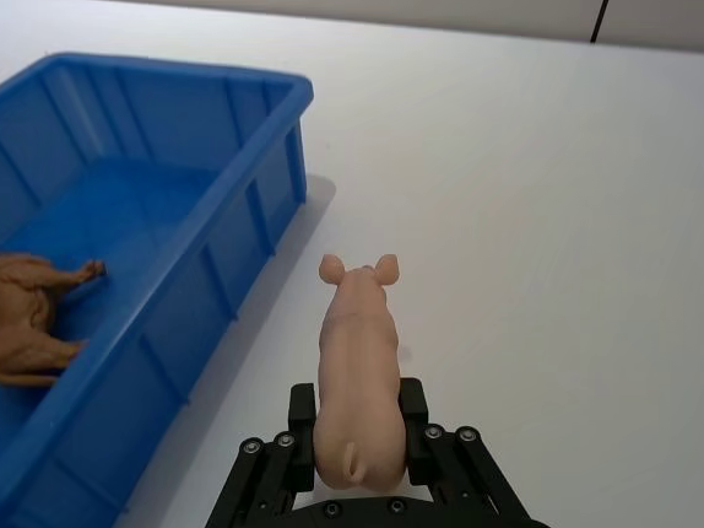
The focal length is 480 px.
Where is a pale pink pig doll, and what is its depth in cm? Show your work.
Position in the image: (357, 335)
Edges: (359, 267), (359, 486)
Apparent span = 486 - 267 = 219 px
Physical span: about 7.5 cm
Distance = focal length * physical span / apparent span = 480 * 7.5 / 219 = 16.4 cm
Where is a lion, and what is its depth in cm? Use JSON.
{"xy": [21, 314], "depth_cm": 21.1}
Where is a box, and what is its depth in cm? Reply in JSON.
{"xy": [198, 73], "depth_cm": 27.3}
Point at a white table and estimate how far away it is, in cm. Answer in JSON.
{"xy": [566, 199], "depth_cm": 28.8}
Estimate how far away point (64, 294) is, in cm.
24.1
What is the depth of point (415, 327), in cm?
23.3
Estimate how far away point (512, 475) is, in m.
0.18
